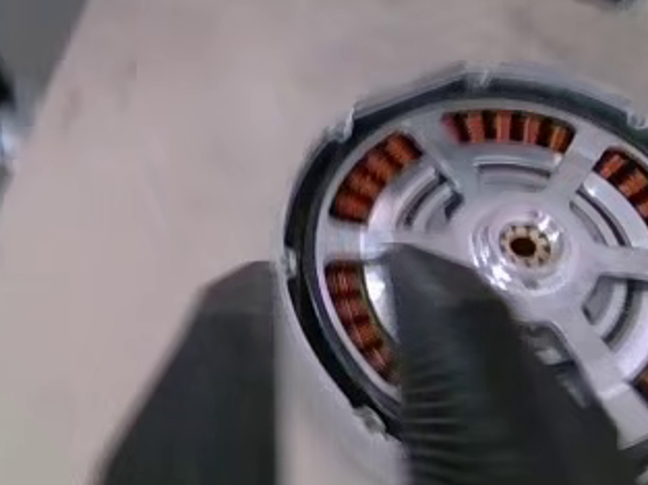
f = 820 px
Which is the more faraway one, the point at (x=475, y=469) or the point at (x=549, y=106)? point at (x=549, y=106)
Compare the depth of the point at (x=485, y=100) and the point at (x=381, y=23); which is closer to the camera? point at (x=485, y=100)
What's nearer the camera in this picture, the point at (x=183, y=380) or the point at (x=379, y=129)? point at (x=183, y=380)
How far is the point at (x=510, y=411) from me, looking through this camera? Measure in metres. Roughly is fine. 0.07
